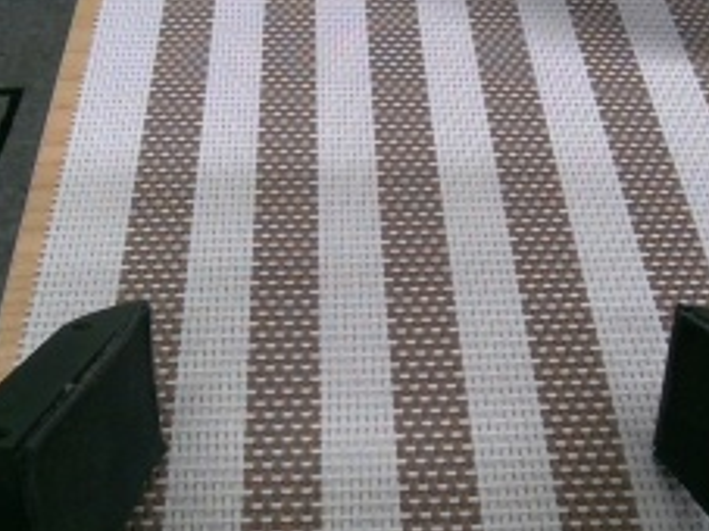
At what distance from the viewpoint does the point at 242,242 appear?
12.1 centimetres

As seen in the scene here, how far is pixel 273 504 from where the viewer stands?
96 millimetres

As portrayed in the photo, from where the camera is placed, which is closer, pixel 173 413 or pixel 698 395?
pixel 698 395

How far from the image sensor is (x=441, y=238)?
12.2 centimetres

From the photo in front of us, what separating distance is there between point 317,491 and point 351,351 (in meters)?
0.023

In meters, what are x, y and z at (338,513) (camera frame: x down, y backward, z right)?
(0.036, -0.095, -0.002)

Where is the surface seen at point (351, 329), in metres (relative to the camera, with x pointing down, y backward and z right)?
(0.011, -0.112, -0.001)

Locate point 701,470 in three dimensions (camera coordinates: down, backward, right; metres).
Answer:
(0.025, -0.080, 0.042)

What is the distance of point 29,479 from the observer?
60 mm

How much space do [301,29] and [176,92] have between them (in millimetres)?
31

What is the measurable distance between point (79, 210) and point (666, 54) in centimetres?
12.5

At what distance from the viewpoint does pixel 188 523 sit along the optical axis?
0.311ft

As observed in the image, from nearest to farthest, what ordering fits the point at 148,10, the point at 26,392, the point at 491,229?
1. the point at 26,392
2. the point at 491,229
3. the point at 148,10

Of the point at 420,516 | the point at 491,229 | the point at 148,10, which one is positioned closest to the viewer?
the point at 420,516

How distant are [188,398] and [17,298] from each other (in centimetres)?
3.7

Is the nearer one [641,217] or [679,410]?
[679,410]

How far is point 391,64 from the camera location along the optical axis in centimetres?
14.6

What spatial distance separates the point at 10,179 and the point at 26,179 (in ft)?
0.073

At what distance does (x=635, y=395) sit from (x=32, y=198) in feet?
0.365

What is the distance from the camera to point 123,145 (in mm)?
134

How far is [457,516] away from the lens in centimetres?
9.5

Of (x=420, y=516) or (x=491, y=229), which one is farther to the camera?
(x=491, y=229)

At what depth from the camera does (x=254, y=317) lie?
113 mm
